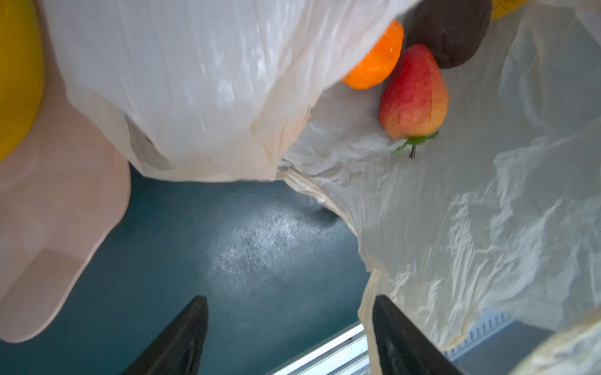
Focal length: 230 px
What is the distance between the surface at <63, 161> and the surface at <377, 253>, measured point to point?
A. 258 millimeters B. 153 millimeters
A.
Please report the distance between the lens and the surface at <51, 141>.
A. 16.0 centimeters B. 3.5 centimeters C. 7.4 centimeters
A.
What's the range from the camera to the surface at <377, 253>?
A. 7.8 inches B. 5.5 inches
A.
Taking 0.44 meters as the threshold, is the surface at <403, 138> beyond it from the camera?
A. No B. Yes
A.
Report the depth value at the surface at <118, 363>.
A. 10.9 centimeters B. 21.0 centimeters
B.
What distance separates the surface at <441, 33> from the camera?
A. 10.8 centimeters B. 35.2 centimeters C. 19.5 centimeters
C.
